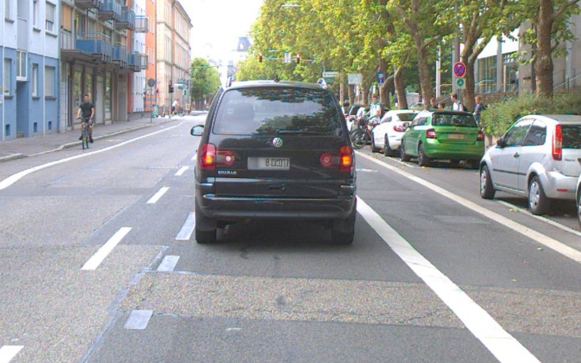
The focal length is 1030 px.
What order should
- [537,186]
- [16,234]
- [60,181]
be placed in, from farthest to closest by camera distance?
[60,181]
[537,186]
[16,234]

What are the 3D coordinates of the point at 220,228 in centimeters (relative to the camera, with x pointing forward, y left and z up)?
(1098, 75, -47)

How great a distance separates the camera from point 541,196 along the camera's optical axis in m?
15.2

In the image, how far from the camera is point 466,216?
14448 millimetres

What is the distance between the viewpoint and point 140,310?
748cm

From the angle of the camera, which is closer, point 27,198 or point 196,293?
point 196,293

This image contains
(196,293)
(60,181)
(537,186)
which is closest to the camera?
(196,293)

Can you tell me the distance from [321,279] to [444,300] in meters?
1.28

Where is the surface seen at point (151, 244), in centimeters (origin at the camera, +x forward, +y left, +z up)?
(1098, 148, -63)

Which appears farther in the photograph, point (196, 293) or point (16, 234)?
point (16, 234)

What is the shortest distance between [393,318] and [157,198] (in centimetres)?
909

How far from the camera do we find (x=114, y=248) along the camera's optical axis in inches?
421

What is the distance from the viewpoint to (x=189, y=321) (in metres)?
7.28

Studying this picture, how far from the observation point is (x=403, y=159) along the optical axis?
95.7 ft

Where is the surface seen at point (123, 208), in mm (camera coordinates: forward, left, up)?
(14657, 2380, -368)

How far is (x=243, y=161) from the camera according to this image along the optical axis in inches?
401

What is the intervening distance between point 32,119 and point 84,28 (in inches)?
596

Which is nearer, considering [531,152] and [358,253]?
[358,253]

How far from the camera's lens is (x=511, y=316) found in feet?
24.9

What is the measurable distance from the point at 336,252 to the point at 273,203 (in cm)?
91

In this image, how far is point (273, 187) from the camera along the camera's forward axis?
10128mm

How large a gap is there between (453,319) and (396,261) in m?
2.78

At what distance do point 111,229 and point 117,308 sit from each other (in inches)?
184
